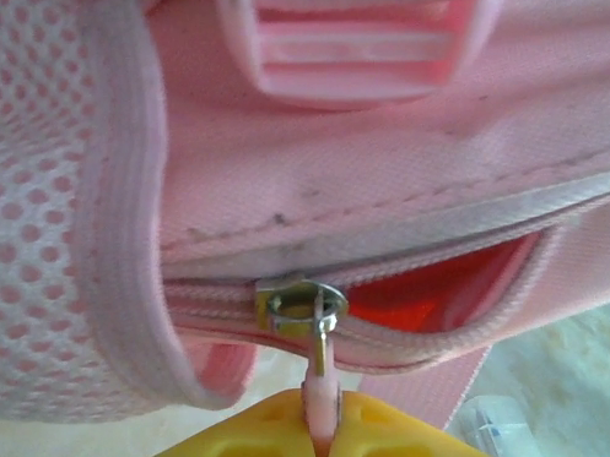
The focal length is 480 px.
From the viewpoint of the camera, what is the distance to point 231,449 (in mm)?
70

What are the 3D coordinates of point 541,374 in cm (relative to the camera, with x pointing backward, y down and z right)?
(-36.7, 11.5, 18.6)

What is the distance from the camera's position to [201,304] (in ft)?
0.245

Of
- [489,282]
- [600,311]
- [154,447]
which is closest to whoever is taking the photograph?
[489,282]

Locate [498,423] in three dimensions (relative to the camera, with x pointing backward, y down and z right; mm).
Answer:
(-302, 126, 126)

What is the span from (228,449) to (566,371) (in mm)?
403

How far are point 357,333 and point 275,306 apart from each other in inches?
0.55

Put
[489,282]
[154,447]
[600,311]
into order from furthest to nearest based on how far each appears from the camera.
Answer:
1. [600,311]
2. [154,447]
3. [489,282]

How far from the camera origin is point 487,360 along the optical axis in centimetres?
34.2

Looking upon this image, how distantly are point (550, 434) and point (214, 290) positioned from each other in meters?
0.341

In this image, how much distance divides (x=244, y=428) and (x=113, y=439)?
136mm

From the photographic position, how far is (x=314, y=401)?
0.072 metres

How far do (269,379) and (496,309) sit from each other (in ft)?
0.595

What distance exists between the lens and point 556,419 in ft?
1.114

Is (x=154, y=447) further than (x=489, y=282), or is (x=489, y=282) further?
(x=154, y=447)

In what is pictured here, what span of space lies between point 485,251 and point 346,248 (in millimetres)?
23

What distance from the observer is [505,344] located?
1.202ft

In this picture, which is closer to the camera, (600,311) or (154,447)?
(154,447)

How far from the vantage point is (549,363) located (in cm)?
38.4

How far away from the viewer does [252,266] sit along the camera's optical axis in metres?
0.072

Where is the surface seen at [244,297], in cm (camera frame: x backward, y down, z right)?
(-7.4, 1.0, -0.9)

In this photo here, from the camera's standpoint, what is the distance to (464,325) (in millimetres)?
74
